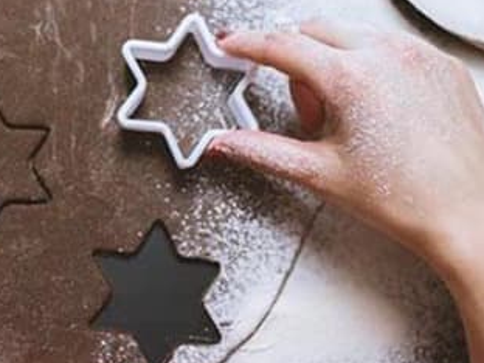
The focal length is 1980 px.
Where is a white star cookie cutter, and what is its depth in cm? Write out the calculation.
Position in the image: (168, 55)
Opposite edges: (169, 38), (200, 159)
Size in pixels = sqrt((200 - 169)**2 + (159 - 38)**2) = 125 px
Physical size ~ 6.0 cm
Distance from the camera = focal length * physical size / size in pixels = 1980 * 6.0 / 125 = 95.0 cm
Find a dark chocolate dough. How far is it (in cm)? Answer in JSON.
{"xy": [47, 53], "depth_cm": 95.2}
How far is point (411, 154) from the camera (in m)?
0.889
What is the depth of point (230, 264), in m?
0.926
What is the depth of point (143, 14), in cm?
96.1
